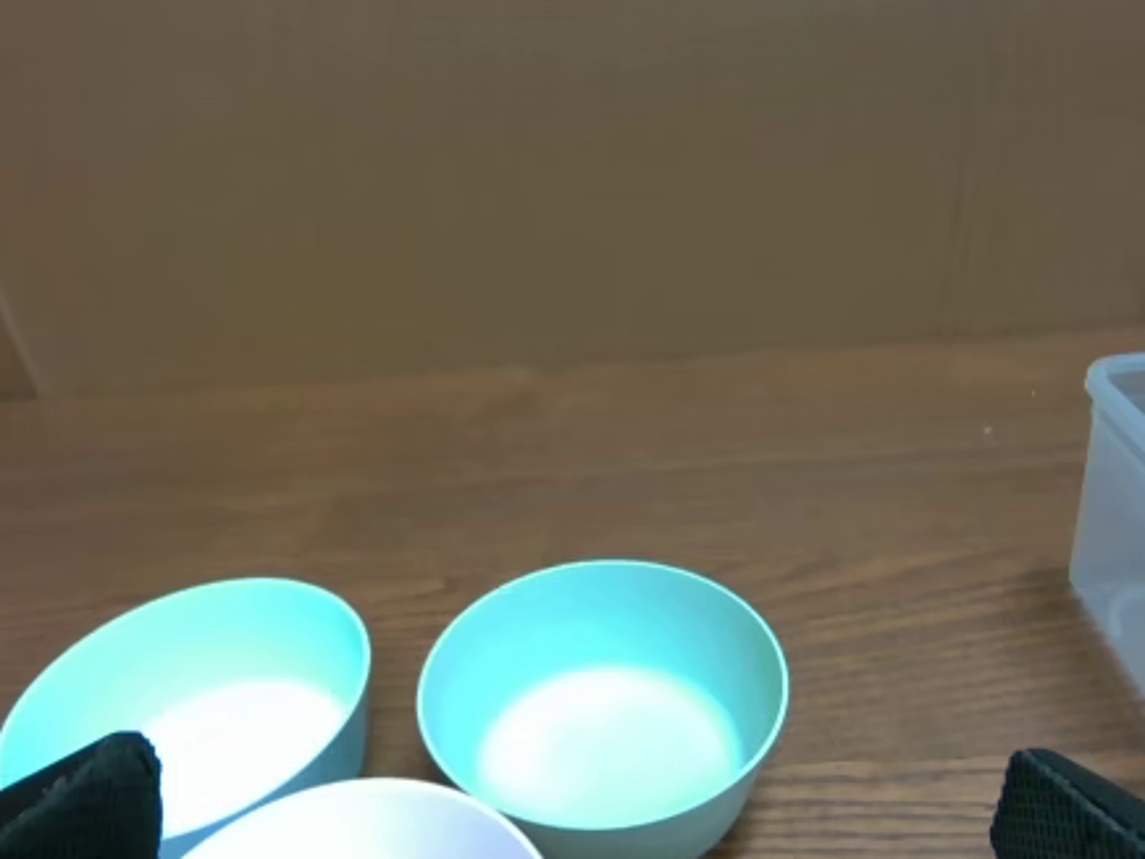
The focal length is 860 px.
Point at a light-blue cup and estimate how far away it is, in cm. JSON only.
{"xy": [602, 681], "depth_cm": 33.2}
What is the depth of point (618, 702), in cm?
32.5
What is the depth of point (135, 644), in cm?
32.2
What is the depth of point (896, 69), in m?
0.513
